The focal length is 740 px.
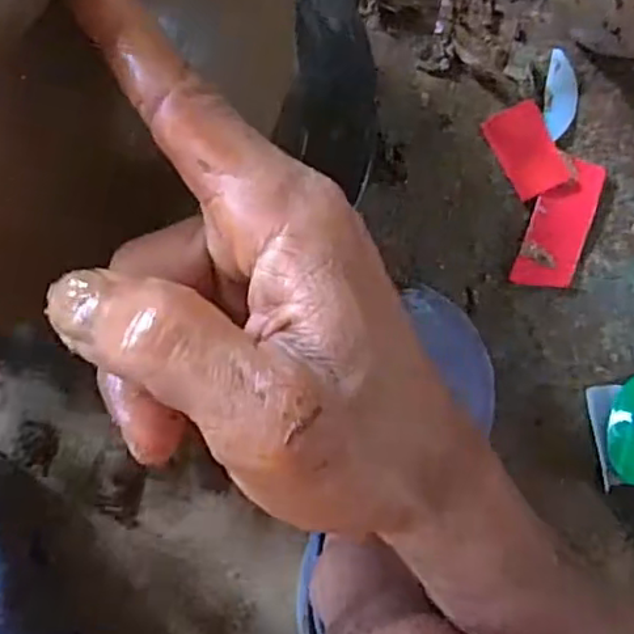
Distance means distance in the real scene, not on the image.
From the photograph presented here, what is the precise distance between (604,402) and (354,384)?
0.46m

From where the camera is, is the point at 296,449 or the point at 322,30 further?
the point at 322,30

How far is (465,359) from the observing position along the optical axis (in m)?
0.54

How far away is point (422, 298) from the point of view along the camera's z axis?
0.53 metres

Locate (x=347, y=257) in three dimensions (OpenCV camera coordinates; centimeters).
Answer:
(0.8, -1.6, 18.7)

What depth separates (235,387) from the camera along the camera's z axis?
0.553 ft

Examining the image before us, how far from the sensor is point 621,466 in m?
0.57

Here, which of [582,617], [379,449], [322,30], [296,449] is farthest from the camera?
[322,30]

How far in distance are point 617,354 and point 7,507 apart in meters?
0.46

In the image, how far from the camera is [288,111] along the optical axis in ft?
1.55

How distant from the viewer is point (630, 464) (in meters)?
0.57

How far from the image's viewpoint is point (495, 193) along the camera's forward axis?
1.875 ft

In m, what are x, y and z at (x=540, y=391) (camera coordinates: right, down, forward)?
(0.175, 0.056, 0.580)

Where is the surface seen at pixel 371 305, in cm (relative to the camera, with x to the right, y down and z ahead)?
(1.4, -0.3, 18.8)

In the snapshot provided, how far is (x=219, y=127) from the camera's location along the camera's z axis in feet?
0.60

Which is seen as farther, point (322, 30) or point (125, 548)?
point (125, 548)

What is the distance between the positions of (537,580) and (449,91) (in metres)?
0.42

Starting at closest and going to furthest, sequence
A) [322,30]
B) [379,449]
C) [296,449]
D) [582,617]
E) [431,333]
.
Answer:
1. [296,449]
2. [379,449]
3. [582,617]
4. [322,30]
5. [431,333]

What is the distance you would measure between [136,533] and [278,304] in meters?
0.44

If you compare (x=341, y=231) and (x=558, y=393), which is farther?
(x=558, y=393)

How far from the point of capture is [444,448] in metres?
0.21

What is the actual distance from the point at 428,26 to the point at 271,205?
44.3 cm

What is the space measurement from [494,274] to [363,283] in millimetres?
411
